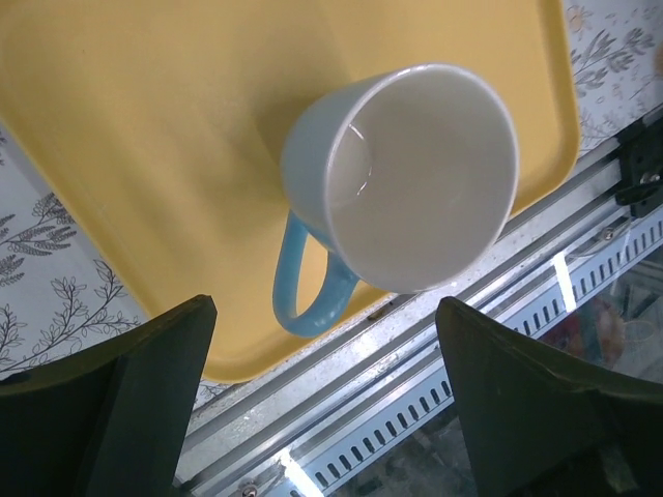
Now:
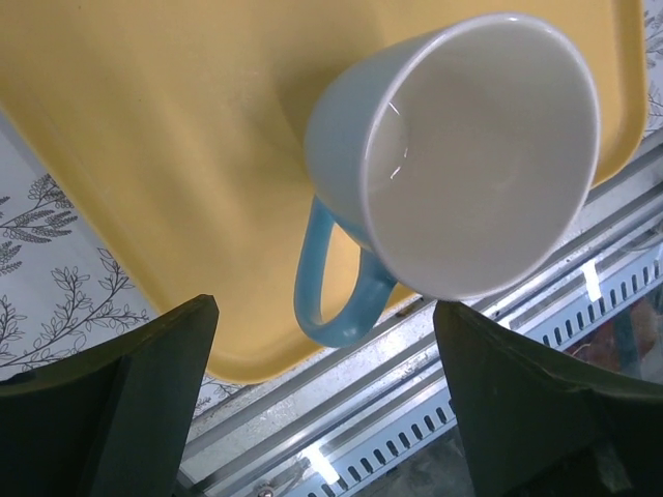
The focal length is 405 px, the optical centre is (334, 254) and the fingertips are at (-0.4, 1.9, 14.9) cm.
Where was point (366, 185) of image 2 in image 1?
[328, 200]
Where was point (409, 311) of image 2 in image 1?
[379, 314]
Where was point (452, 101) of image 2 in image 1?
[405, 128]
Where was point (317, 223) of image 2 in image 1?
[292, 233]
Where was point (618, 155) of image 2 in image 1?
[559, 172]
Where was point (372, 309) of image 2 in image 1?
[338, 301]
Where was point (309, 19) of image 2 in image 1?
[282, 56]
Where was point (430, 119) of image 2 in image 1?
[389, 143]
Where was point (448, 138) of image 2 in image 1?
[404, 158]
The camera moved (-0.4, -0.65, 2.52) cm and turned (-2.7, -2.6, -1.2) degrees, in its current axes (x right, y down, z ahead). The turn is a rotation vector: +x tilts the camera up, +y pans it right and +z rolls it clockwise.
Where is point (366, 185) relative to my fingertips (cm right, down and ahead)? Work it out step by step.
Match in image 1: (328, 200)
Lens distortion: small
With the camera's turn undone = (328, 200) rotated by (2.7, 2.6, 1.2) degrees = (348, 180)
Shift in x = 348 - 366 = -18 px
Pixels from centre = 348 - 334 = 14 px
Depth = (focal length * move right - pixels from centre * move ahead) / shift = (405 * (-0.4) - 14 * 2.52) / (-18) = (-162 - 35.28) / (-18) = -197.28 / (-18) = 11.0 cm
Right of the camera = (x - centre x) * depth / focal length = (366 - 334) * 11.0 / 405 = 0.9 cm
Down from the camera = (y - centre y) * depth / focal length = (185 - 254) * 11.0 / 405 = -1.9 cm
From the fingertips = (right, down, depth) - fingertips = (0.9, -1.9, 11.0) - (-0.4, 1.9, 14.9) = (1.3, -3.8, -3.9) cm
Between the fingers? no
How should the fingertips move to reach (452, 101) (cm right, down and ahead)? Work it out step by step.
Match in image 1: (405, 128)
Lens distortion: small
With the camera's turn undone = (405, 128) rotated by (2.7, 2.6, 1.2) degrees = (428, 107)
Shift in x = 428 - 452 = -24 px
Pixels from centre = 428 - 334 = 94 px
Depth = (focal length * move right - pixels from centre * move ahead) / shift = (405 * (-0.4) - 94 * 2.52) / (-24) = (-162 - 236.88) / (-24) = -398.88 / (-24) = 16.6 cm
Right of the camera = (x - centre x) * depth / focal length = (452 - 334) * 16.6 / 405 = 4.8 cm
Down from the camera = (y - centre y) * depth / focal length = (101 - 254) * 16.6 / 405 = -6.3 cm
From the fingertips = (right, down, depth) - fingertips = (4.8, -6.3, 16.6) - (-0.4, 1.9, 14.9) = (5.2, -8.2, 1.7) cm
Between the fingers? no
